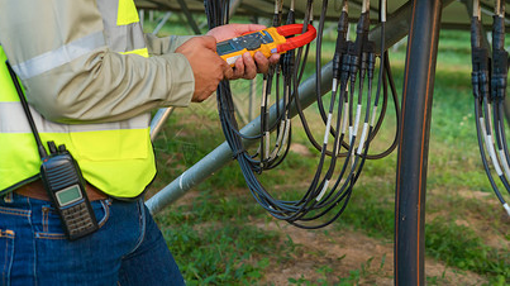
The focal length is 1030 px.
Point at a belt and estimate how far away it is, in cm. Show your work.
Position in the image: (43, 195)
Opposite edges: (14, 190), (108, 196)
Apparent span = √((108 − 14)² + (196 − 190)²) = 94 px
True span ≈ 16.0 cm
Distance = focal length × true span ÷ apparent span = 1030 × 16.0 ÷ 94 = 175.3 cm
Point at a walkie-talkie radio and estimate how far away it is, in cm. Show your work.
Position in the image: (62, 181)
Opposite edges: (6, 61), (86, 234)
Apparent span = √((86 − 6)² + (234 − 61)²) = 191 px
True span ≈ 31.8 cm
Distance = focal length × true span ÷ apparent span = 1030 × 31.8 ÷ 191 = 171.5 cm
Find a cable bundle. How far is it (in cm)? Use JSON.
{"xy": [347, 123], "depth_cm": 228.4}
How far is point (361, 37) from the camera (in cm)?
204.2
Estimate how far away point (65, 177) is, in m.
1.703
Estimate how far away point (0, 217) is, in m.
1.767
